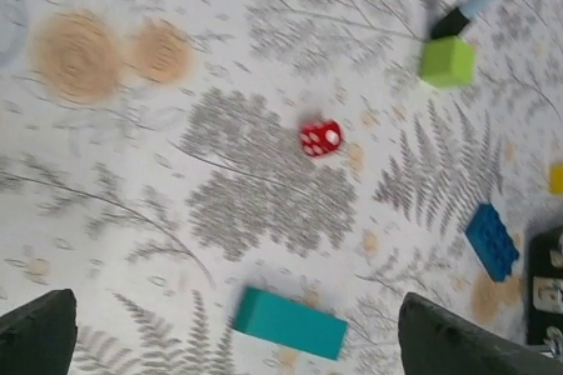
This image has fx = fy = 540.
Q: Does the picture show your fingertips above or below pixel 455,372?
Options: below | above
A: above
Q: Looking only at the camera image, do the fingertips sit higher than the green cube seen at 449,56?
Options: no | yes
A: no
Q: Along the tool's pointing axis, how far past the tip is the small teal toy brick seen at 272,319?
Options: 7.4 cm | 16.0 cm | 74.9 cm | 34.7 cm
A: 7.4 cm
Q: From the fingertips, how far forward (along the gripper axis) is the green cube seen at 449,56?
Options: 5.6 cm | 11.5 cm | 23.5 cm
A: 23.5 cm
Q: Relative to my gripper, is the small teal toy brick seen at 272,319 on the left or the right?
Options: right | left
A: right
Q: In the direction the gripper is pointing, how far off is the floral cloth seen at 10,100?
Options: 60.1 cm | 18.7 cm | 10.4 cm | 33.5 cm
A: 10.4 cm
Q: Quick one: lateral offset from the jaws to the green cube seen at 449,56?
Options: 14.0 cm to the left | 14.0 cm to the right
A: 14.0 cm to the right
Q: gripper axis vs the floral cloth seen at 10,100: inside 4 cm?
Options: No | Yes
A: No
